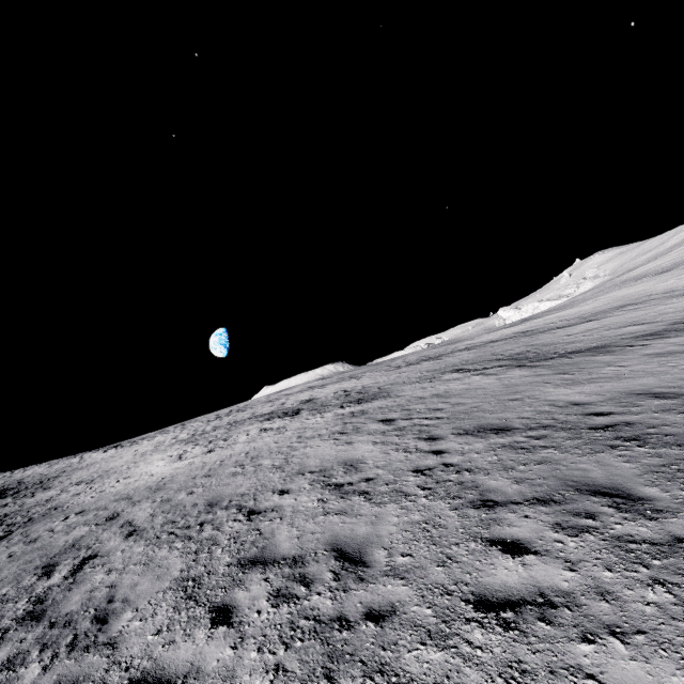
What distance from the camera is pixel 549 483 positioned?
19.5 feet

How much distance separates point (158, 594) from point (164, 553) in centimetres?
173

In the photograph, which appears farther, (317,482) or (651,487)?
(317,482)

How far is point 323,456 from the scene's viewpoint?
36.3 ft

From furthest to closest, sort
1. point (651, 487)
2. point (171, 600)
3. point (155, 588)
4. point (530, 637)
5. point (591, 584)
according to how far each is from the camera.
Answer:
point (155, 588), point (171, 600), point (651, 487), point (591, 584), point (530, 637)

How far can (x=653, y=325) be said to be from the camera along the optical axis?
19.6 metres

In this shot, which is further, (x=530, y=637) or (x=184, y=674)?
(x=184, y=674)

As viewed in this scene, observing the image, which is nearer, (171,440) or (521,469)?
(521,469)

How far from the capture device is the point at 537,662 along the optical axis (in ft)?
10.1

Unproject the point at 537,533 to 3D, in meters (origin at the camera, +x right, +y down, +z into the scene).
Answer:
(2.72, 2.67, 4.77)

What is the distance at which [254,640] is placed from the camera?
419 centimetres

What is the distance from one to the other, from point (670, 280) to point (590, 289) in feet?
123

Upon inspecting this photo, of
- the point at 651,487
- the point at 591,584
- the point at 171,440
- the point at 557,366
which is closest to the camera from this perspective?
the point at 591,584

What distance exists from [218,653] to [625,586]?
467 cm

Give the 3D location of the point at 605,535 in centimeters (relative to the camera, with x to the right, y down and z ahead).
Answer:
(338, 249, 439)

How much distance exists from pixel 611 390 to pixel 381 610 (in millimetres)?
9862

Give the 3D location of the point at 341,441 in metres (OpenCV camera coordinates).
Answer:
(-0.02, 3.59, 12.29)

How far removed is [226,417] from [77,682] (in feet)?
136

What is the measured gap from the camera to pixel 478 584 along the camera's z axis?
416cm

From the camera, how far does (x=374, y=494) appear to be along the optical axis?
7.36m

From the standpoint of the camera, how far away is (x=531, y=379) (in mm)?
14188

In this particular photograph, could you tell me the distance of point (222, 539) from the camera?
7.21m

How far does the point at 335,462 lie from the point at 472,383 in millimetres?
9437
